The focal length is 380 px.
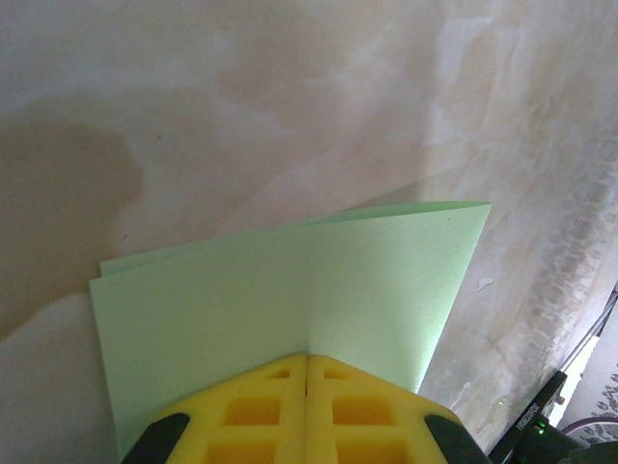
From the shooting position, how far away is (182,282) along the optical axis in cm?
6.2

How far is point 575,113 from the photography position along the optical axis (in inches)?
6.21

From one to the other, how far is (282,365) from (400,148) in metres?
0.056

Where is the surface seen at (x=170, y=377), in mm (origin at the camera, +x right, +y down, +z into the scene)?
(-24, 25, 67)

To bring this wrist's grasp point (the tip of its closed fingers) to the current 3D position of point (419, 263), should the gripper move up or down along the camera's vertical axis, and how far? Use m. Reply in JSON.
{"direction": "up", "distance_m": 0.026}

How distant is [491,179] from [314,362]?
0.087 meters

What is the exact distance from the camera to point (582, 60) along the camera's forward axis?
0.462 ft

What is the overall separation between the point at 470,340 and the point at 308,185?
140mm

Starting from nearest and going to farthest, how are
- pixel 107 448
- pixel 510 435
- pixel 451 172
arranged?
pixel 107 448, pixel 451 172, pixel 510 435

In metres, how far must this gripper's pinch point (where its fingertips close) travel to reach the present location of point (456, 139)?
0.073

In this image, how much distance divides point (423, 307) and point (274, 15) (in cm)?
9.5

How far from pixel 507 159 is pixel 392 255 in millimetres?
65

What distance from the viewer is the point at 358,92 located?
0.240 ft

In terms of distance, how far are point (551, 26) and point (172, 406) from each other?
0.145 m

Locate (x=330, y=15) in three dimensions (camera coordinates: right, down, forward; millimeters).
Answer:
(5, -36, 63)

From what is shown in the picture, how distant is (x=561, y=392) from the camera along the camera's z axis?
0.460 m

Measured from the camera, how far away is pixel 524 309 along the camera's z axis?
0.720 feet

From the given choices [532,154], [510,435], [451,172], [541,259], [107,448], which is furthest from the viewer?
[510,435]

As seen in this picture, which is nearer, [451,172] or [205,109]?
[205,109]

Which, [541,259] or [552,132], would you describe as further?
[541,259]

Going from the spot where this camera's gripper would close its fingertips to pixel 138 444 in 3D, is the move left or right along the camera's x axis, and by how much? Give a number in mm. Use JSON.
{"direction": "left", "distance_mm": 25}

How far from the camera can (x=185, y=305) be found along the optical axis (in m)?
0.064

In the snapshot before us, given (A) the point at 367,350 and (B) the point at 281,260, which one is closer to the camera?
(B) the point at 281,260

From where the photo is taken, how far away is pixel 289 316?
82mm

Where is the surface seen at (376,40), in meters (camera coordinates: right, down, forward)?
(0.014, -0.037, 0.071)

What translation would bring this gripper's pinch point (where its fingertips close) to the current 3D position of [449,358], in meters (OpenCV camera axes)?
(0.063, 0.019, 0.070)

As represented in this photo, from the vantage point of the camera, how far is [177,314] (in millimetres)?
63
